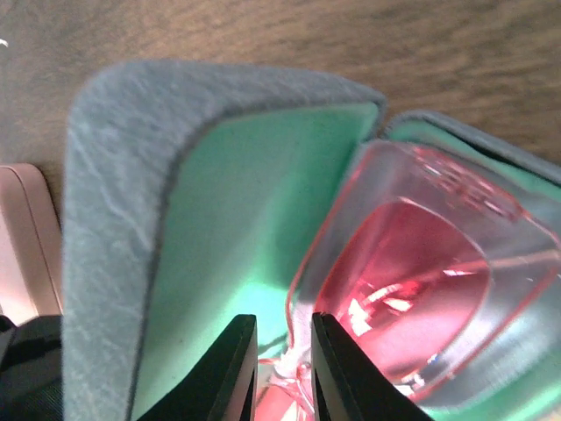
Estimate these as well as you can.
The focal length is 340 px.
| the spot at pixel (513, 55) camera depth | 7.8 centimeters. |
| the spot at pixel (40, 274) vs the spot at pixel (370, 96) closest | The spot at pixel (370, 96). |
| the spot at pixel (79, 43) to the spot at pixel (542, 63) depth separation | 9.1 centimeters. |
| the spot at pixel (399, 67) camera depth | 9.2 centimeters. |
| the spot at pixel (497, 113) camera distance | 8.2 centimeters. |
